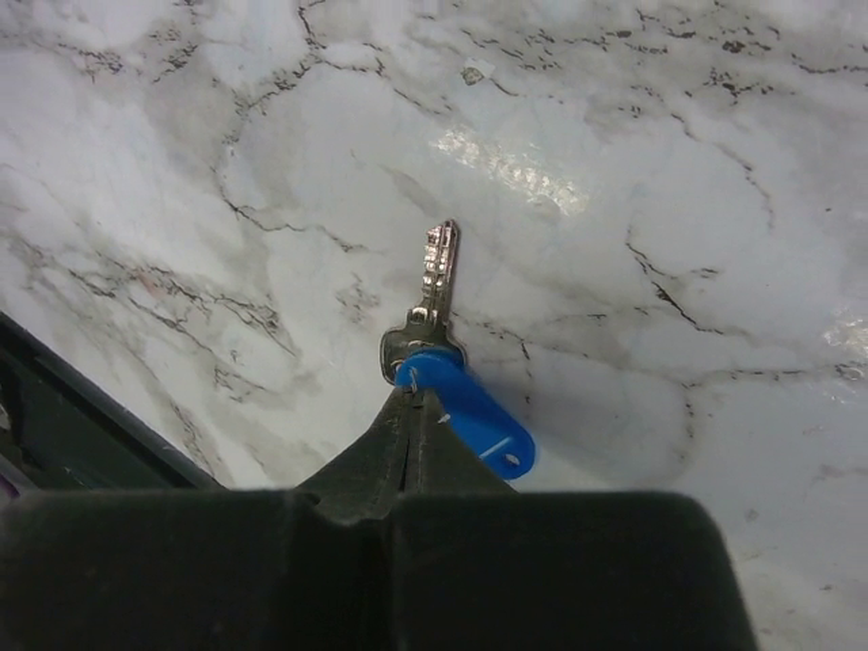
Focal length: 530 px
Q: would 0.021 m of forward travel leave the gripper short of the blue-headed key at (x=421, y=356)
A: no
